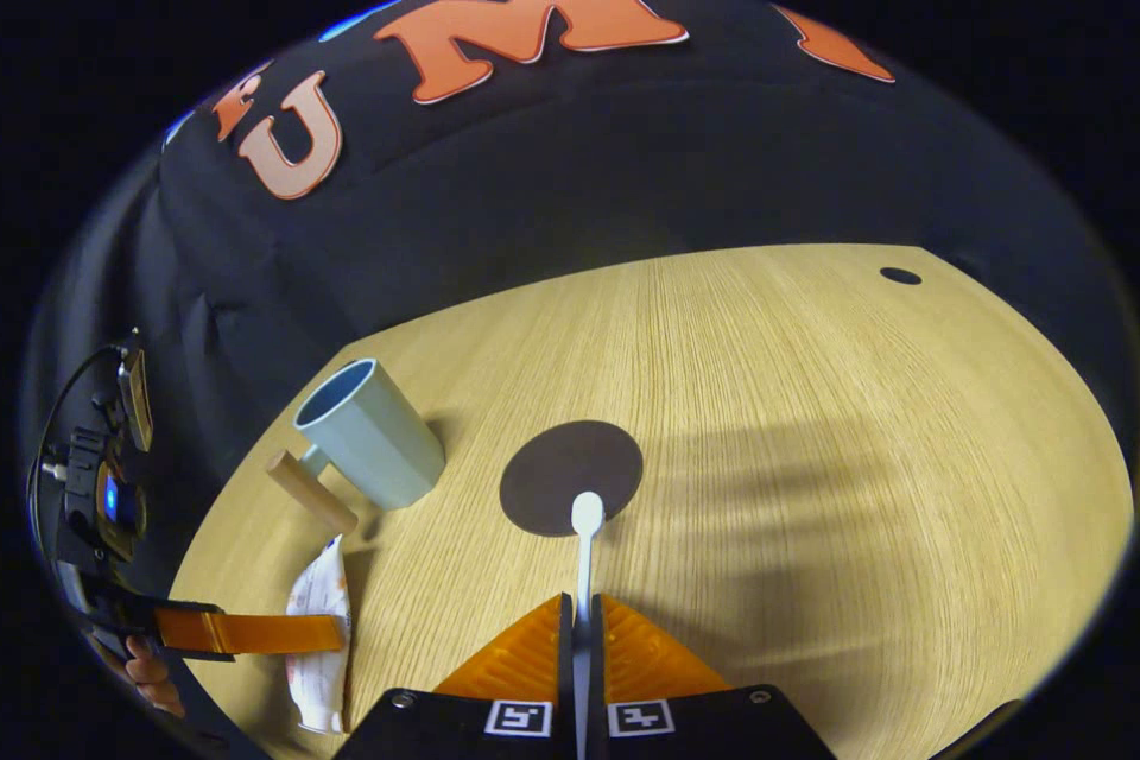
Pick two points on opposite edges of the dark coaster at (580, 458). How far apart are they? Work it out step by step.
Actual size ≈ 8.9 cm
Edges: (503, 506), (639, 449)
Size in the image = √((639 − 503)² + (506 − 449)²) = 147 px
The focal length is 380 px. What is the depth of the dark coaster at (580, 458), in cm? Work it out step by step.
Depth = focal length × actual size ÷ size in the image = 380 × 8.9 ÷ 147 = 23.0 cm
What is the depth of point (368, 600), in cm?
19.1
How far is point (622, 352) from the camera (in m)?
0.314
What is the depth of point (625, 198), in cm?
38.9
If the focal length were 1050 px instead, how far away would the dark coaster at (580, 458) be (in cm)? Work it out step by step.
Depth = focal length × actual size ÷ size in the image = 1050 × 8.9 ÷ 147 = 63.6 cm
